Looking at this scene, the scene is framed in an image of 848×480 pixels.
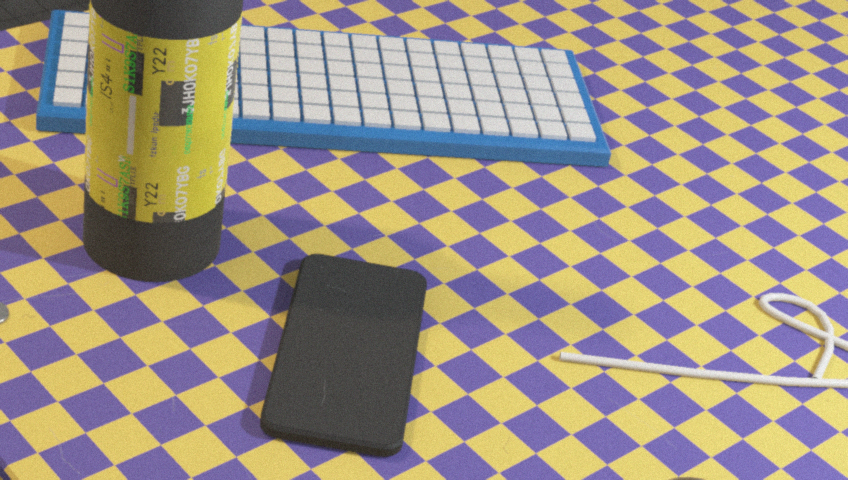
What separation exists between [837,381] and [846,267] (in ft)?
0.397

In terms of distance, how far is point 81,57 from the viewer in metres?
1.005

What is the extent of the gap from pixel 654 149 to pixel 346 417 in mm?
359

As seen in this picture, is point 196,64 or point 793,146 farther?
point 793,146

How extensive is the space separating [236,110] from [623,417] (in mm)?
317

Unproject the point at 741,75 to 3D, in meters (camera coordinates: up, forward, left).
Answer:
(0.119, 1.152, -0.230)

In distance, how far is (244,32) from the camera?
1.058 m

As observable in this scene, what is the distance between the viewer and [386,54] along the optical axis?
1.063m

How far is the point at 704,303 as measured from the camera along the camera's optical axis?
0.919m

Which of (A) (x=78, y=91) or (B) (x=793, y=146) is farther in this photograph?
(B) (x=793, y=146)

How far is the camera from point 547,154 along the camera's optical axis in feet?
3.310

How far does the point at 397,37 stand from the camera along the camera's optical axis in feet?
3.579

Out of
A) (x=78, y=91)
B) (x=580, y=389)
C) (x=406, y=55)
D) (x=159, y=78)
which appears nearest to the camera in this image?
(x=159, y=78)

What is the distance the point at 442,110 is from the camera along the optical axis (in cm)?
101.6

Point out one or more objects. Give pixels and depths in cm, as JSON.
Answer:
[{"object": "keyboard", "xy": [373, 95], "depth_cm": 101.8}]

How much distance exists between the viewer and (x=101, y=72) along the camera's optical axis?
0.795 m

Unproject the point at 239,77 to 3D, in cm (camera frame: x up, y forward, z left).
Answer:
(10.4, 101.7, 11.8)

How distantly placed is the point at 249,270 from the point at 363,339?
87 mm
